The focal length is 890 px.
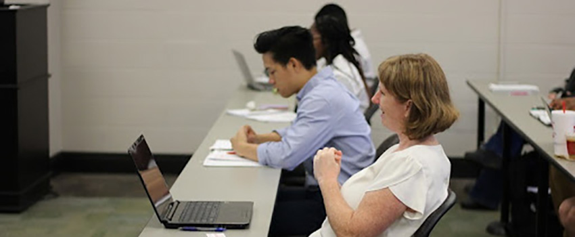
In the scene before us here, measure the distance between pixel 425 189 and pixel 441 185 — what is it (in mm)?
112

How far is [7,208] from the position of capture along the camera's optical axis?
17.5 feet

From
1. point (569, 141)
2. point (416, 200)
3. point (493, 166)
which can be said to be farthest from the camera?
point (493, 166)

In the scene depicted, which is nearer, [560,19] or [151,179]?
[151,179]

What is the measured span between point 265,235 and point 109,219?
2893 millimetres

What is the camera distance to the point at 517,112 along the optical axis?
187 inches

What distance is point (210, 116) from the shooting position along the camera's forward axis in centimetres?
654

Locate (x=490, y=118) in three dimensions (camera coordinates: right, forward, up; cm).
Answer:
(146, 639, 0)

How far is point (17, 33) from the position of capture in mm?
5070

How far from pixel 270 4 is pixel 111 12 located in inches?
45.0

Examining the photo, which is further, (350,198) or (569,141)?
(569,141)

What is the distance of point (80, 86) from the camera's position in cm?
649

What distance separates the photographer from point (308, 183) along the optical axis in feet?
12.3

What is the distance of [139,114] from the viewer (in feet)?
21.5

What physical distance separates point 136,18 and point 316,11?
1291 mm

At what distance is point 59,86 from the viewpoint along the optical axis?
6492 mm

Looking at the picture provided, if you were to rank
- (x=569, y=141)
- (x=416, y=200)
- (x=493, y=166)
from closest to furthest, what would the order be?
(x=416, y=200) → (x=569, y=141) → (x=493, y=166)

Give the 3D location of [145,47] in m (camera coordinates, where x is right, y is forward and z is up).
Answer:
(-1.03, 6.41, 0.51)

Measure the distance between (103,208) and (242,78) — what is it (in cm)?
145

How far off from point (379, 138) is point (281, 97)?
1071 mm

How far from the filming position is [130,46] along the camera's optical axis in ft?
21.1

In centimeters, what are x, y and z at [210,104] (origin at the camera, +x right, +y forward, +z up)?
(-56, 652, 10)

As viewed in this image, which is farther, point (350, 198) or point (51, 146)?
point (51, 146)
